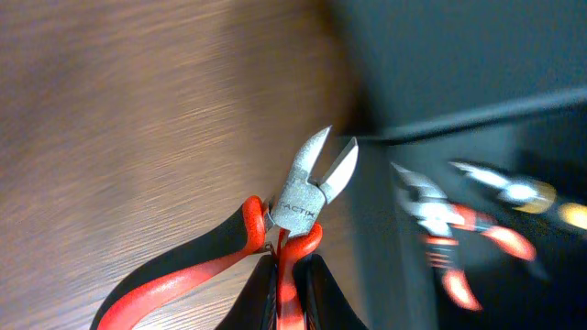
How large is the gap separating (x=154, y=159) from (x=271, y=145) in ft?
0.243

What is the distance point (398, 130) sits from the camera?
0.388 feet

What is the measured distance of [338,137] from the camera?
0.657ft

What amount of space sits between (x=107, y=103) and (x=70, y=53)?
0.034m

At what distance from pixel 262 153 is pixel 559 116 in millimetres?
221

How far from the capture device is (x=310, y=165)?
7.6 centimetres

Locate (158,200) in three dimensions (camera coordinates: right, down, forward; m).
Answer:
(-0.087, 0.022, 0.189)

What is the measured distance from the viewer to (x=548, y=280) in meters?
0.229

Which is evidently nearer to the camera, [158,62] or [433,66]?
[433,66]

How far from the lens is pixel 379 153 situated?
0.202m

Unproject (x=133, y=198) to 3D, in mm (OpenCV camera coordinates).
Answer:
(-102, 21, 187)

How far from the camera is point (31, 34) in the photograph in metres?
0.168

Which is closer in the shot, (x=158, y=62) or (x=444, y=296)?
(x=158, y=62)

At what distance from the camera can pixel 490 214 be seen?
222mm

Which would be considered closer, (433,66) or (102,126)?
(433,66)

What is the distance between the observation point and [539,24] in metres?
0.138

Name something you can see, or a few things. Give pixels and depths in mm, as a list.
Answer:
- side cutters (307, 187): 77 mm
